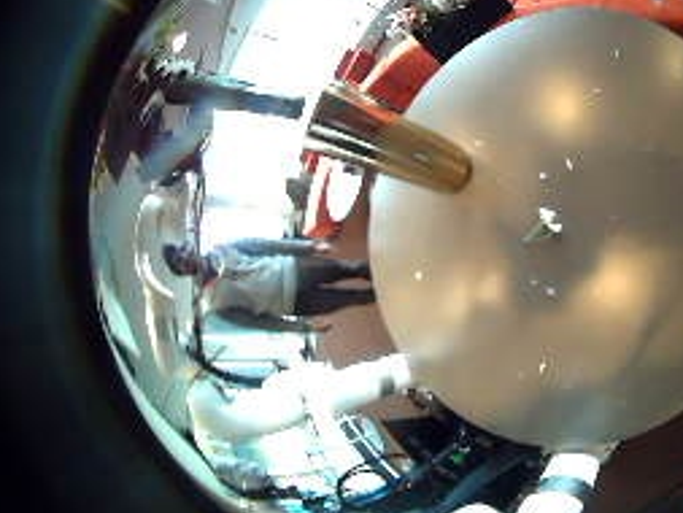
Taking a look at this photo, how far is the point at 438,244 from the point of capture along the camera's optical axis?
0.368 metres

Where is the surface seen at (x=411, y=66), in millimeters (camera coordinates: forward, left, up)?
(920, -288, 1201)

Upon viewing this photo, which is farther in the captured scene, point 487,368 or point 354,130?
point 487,368

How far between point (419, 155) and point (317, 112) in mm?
151

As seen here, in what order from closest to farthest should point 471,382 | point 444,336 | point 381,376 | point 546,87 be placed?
1. point 546,87
2. point 471,382
3. point 444,336
4. point 381,376

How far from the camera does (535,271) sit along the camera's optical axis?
0.606 ft

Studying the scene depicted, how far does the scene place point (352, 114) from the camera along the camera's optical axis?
21.3cm

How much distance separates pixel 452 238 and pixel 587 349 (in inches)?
11.34

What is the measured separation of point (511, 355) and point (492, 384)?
0.074 m

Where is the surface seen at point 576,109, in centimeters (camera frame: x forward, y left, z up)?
(9.3, -28.7, 20.3)

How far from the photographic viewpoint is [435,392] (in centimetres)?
38.4

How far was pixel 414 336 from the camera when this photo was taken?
1.461 feet

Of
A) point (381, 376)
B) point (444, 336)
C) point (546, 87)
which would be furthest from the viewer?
point (381, 376)

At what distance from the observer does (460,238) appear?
31.5 centimetres

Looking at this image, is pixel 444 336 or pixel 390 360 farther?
pixel 390 360

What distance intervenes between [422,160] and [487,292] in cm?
23.6

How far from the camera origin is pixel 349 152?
250 millimetres

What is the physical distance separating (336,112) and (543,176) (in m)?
0.291

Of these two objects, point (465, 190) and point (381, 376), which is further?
point (381, 376)

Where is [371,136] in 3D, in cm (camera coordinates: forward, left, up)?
(23.0, -2.5, 14.6)

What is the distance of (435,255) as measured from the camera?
0.375m

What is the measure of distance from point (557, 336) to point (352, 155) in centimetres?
36.9

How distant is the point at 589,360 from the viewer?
10.9cm
